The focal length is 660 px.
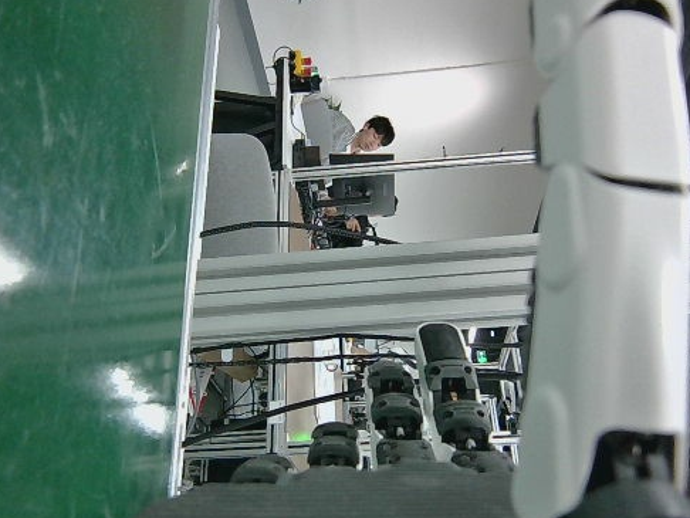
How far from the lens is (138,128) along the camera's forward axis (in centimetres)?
27.4

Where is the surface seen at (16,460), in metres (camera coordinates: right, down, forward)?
(-0.081, 0.050, 0.158)

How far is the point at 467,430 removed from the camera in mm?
209

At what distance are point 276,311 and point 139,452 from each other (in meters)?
0.228

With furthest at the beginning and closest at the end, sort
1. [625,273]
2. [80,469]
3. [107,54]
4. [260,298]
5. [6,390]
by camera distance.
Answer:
[260,298] > [107,54] > [80,469] > [6,390] > [625,273]

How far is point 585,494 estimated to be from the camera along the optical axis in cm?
6.6

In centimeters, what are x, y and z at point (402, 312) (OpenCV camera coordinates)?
(4.0, 3.8, 46.1)

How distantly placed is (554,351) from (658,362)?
1.0cm

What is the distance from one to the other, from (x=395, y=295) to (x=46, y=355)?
304 mm

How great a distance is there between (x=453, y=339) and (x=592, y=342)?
0.193 m

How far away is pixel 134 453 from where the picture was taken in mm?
236

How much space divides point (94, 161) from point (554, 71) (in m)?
0.188

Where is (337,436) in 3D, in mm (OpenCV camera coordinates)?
(-3, 58, 214)

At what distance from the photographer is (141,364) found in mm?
255

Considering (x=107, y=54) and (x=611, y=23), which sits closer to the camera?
(x=611, y=23)

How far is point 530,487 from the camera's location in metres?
0.072

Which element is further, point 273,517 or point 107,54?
point 107,54

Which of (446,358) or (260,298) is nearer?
(446,358)

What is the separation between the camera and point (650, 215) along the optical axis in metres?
0.072

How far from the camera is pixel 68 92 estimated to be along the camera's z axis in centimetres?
21.0

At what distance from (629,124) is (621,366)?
0.028m

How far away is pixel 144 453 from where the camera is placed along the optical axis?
0.246 metres

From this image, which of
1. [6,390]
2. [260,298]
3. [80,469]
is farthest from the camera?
[260,298]
